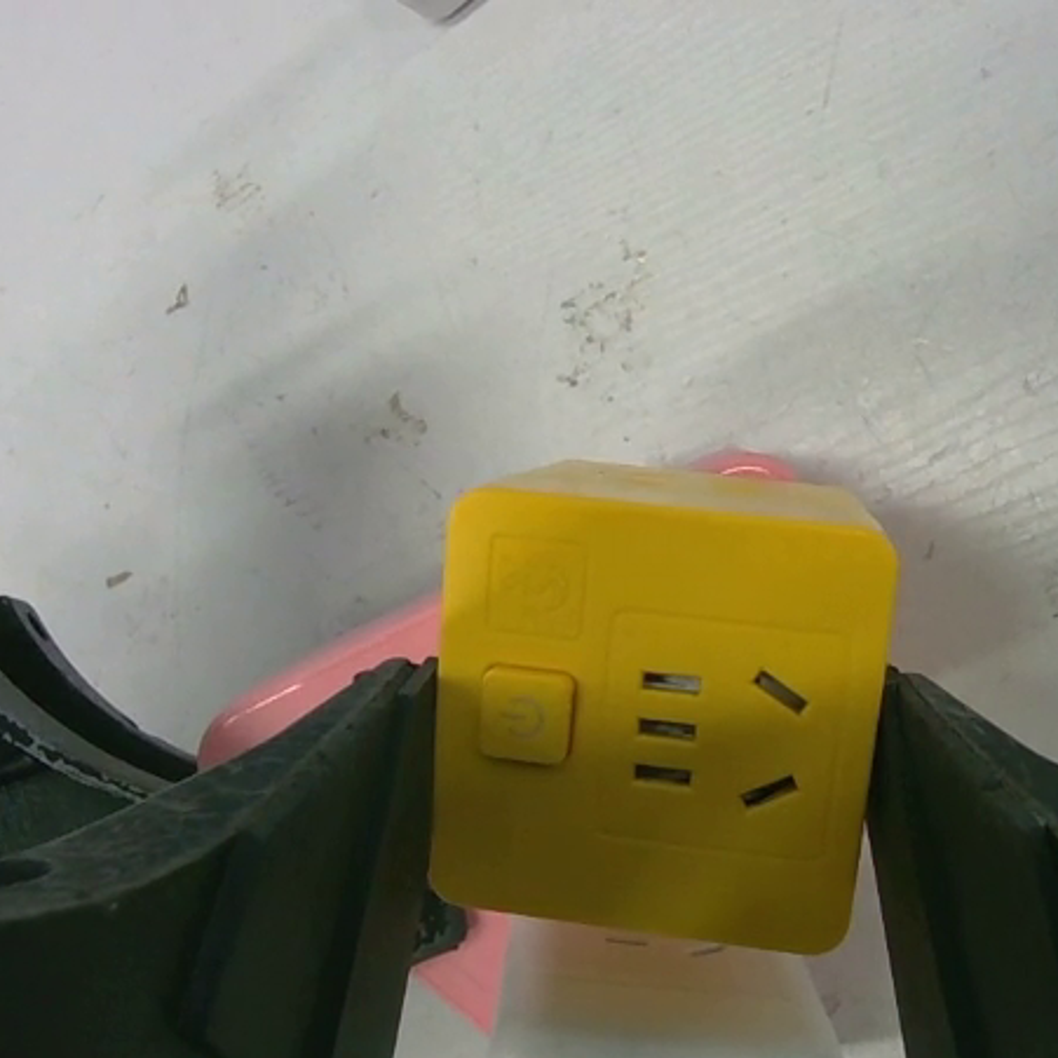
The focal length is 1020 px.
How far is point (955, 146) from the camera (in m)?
0.217
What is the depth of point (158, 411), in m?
0.322
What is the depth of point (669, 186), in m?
0.246
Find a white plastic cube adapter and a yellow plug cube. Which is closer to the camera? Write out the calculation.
White plastic cube adapter: pixel (655, 1031), depth ≈ 15.3 cm
Yellow plug cube: pixel (669, 597), depth ≈ 12.9 cm
Comparison: 12.9 < 15.3
Closer to the camera: yellow plug cube
